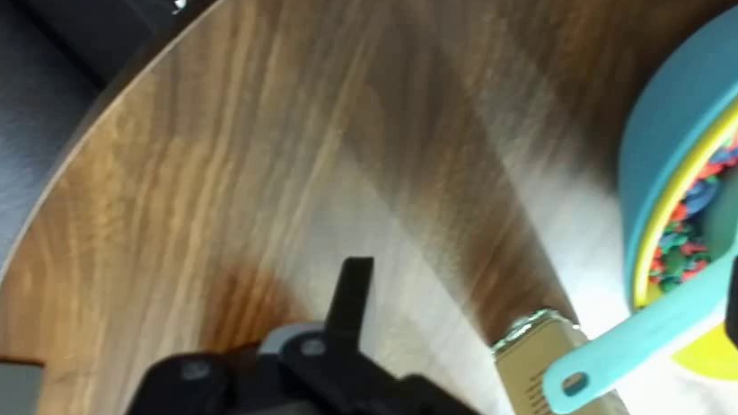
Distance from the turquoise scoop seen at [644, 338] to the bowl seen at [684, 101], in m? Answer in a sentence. As the crow flies, the bowl seen at [684, 101] to the turquoise scoop seen at [644, 338] is 0.081 m.
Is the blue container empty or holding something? Holding something
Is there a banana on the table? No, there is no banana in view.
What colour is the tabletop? Brown
